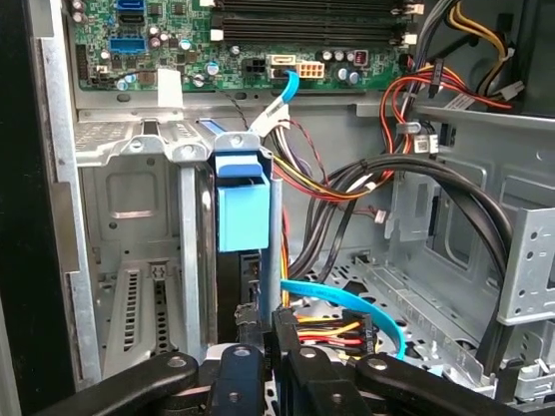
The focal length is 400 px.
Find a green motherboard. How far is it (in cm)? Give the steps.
Position in the image: (201, 7)
Edge pixels: (71, 13), (404, 13)
Apparent span = 404 - 71 = 333 px
Real span ~ 23.5 cm
Depth = focal length * real span / apparent span = 400 * 23.5 / 333 = 28.2 cm
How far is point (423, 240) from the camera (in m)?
0.31
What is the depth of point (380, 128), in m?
0.34
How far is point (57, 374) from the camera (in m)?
0.14
